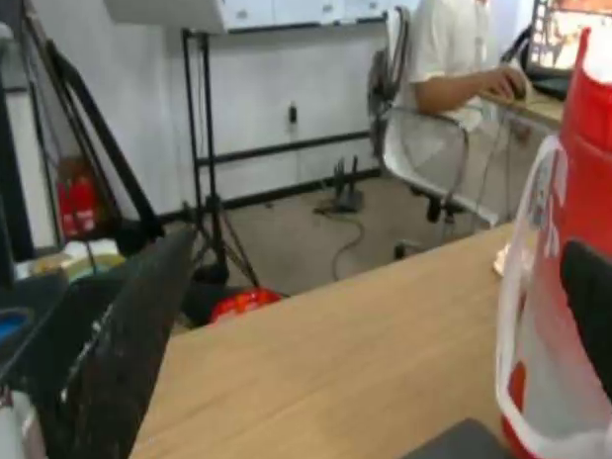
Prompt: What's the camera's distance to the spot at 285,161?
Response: 10 ft

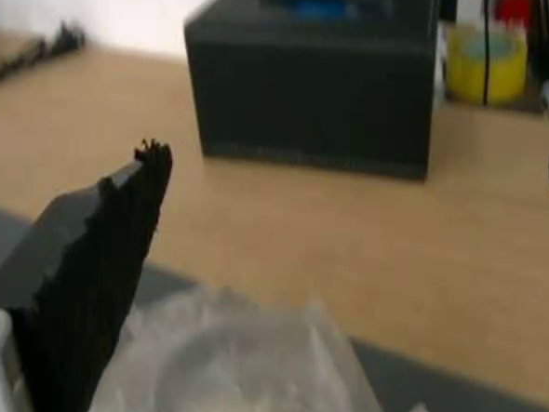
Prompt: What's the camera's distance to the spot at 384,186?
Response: 1 ft

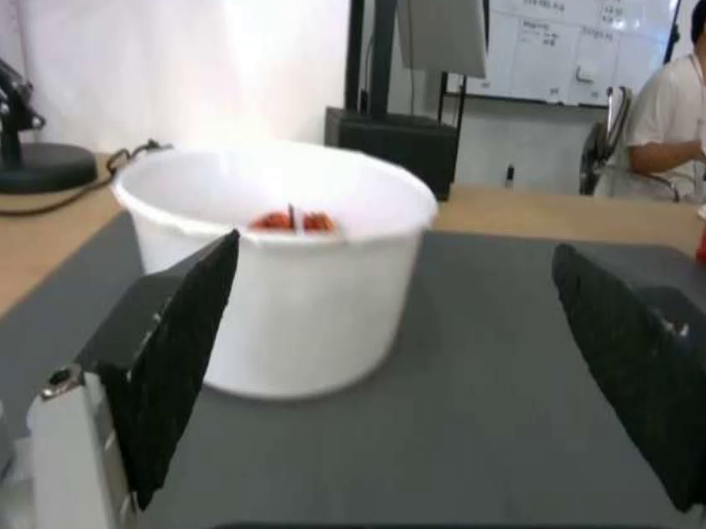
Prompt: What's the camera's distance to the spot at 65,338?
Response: 1 ft

